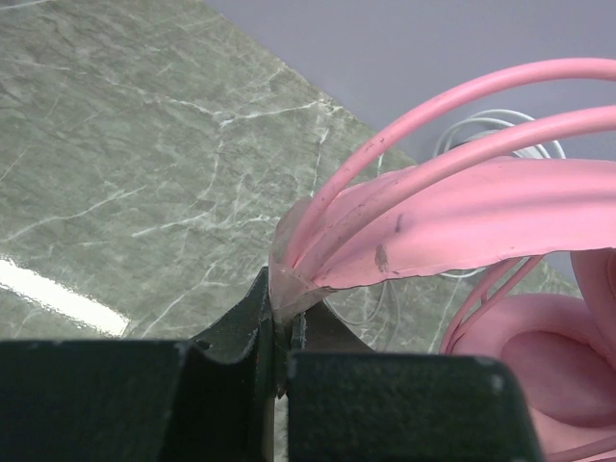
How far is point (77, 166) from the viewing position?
37.4 centimetres

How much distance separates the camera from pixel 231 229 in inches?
16.94

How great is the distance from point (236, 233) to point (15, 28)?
31.1cm

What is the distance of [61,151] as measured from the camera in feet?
1.218

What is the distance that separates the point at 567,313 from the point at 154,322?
33.2 cm

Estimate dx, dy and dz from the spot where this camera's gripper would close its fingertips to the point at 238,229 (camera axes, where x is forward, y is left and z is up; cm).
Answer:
(28.5, 7.3, 2.2)

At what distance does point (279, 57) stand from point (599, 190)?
52.8 cm

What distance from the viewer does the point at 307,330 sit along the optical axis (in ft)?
0.282

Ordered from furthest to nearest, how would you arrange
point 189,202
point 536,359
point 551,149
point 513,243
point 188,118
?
point 551,149, point 188,118, point 189,202, point 536,359, point 513,243

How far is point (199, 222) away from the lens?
0.416 metres

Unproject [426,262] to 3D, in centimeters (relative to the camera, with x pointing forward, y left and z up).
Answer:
(9.4, -3.0, -0.7)

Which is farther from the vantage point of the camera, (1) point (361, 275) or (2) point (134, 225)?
(2) point (134, 225)

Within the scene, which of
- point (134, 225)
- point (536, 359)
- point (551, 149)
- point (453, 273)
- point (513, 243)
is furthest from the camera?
point (453, 273)

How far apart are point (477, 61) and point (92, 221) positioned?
472 mm

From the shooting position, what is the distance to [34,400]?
0.030 m

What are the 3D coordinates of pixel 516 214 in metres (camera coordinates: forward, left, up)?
(0.097, -0.055, 0.005)

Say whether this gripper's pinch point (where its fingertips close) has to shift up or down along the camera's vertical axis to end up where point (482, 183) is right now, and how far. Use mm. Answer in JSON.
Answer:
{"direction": "up", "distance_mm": 32}

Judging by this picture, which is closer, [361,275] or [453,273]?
[361,275]

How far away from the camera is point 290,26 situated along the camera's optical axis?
0.508 m

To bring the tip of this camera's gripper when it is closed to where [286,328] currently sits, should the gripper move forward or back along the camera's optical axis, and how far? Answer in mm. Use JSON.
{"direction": "back", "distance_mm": 59}

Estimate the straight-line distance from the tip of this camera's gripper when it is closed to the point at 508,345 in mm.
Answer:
130

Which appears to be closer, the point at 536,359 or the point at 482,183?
the point at 482,183

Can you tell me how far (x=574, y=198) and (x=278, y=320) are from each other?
8.4 cm

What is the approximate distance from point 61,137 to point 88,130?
1.03 inches

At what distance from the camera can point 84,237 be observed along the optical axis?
357 mm

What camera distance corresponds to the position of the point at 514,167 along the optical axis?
4.21 inches

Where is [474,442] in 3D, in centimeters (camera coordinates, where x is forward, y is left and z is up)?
(2.8, -1.3, -1.6)
